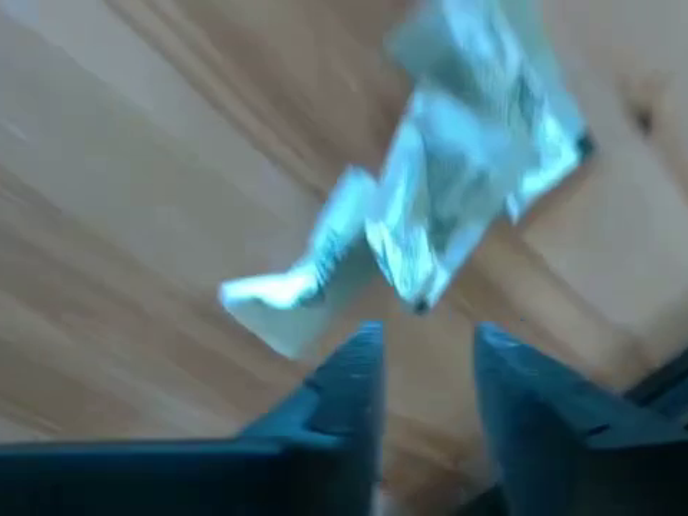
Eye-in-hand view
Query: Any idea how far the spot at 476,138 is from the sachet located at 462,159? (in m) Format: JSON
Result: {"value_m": 0.009}
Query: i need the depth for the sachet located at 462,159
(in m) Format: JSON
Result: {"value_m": 0.108}
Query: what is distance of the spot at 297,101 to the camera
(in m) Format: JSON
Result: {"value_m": 0.123}
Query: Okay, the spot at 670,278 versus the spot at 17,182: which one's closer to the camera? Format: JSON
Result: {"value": "spot at 17,182"}
